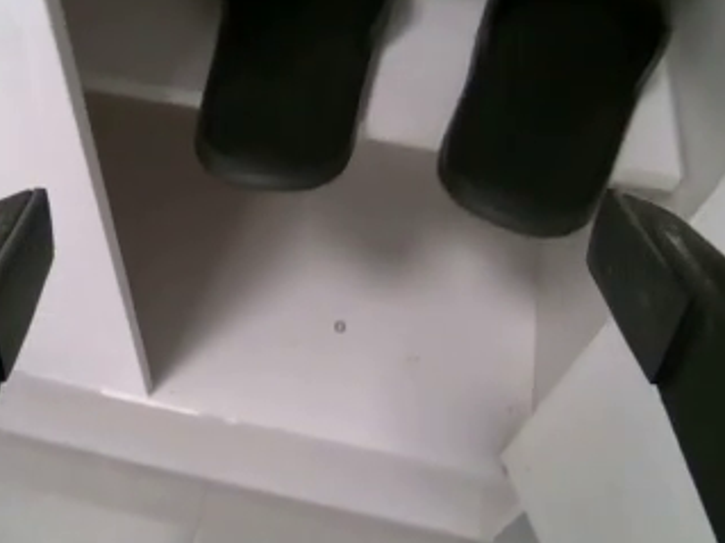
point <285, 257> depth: 58 centimetres
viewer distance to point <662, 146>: 35 centimetres
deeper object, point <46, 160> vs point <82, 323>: point <82, 323>
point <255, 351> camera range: 54 centimetres
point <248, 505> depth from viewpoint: 63 centimetres
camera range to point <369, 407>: 52 centimetres
